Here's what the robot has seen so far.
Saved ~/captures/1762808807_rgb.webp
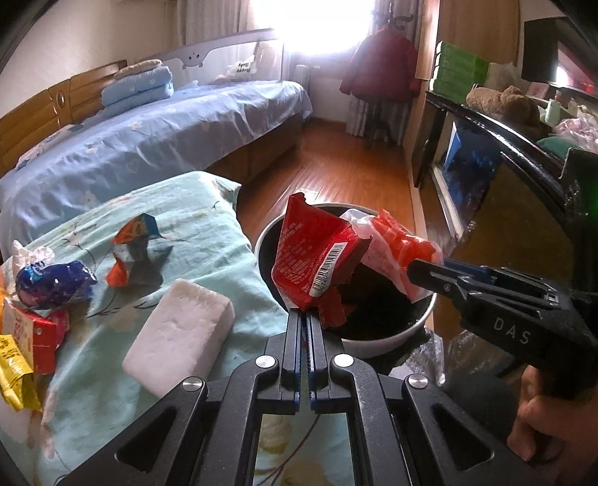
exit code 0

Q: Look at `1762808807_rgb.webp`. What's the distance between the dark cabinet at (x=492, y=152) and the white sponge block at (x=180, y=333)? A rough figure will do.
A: Around 82cm.
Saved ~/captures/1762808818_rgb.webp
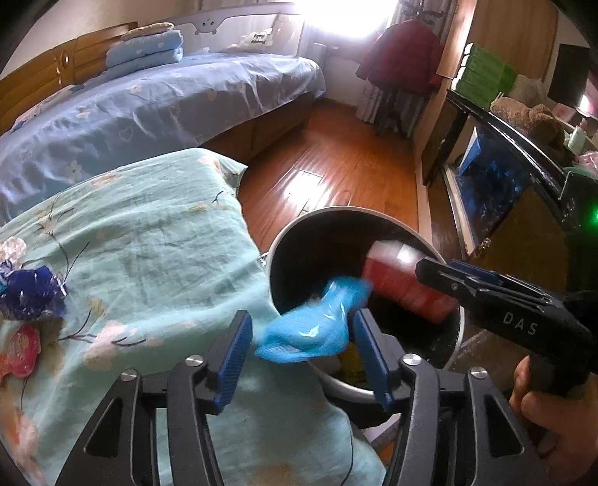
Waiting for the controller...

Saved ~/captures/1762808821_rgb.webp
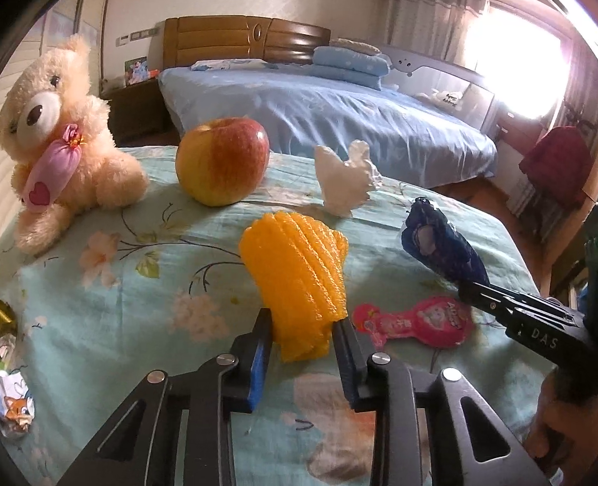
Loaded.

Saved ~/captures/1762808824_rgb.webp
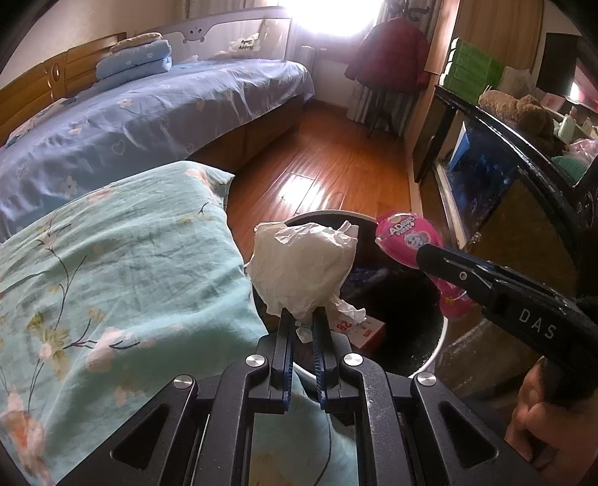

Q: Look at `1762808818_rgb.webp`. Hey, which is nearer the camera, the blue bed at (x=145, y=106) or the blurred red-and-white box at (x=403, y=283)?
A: The blurred red-and-white box is closer to the camera.
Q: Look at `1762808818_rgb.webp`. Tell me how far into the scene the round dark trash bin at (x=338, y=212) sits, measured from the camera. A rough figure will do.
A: Roughly 26cm from the viewpoint.
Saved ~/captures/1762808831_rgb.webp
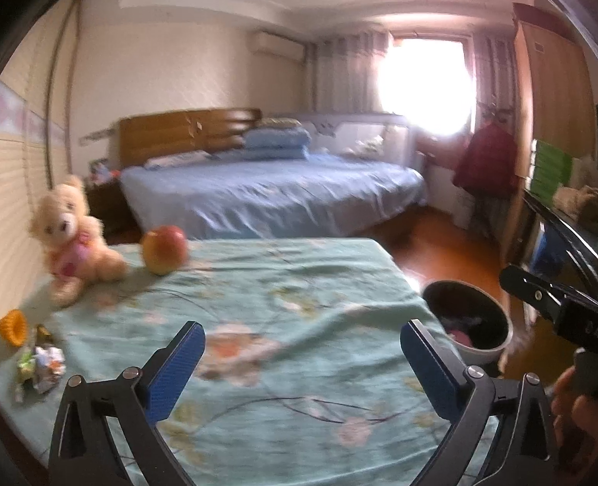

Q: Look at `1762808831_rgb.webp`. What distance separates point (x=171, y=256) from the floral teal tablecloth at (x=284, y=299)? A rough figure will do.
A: Roughly 21cm.
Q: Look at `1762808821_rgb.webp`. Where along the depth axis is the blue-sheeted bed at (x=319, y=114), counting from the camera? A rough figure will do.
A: Maybe 38cm.
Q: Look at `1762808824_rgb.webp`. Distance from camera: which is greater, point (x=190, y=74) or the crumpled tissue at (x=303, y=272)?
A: That would be point (x=190, y=74).
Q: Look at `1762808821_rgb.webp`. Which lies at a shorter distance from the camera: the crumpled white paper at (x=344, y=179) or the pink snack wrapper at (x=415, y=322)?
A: the pink snack wrapper
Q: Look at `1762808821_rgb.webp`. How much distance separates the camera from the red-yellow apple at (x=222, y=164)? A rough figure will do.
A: Close to 18cm.
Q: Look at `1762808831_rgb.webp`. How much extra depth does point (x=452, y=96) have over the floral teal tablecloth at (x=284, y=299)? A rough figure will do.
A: Roughly 142cm.
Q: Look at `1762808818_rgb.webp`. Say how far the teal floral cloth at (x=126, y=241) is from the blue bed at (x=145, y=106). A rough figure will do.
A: Roughly 44cm.
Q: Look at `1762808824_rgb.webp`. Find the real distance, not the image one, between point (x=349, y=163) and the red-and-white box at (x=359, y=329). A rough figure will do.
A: My estimate is 126cm.
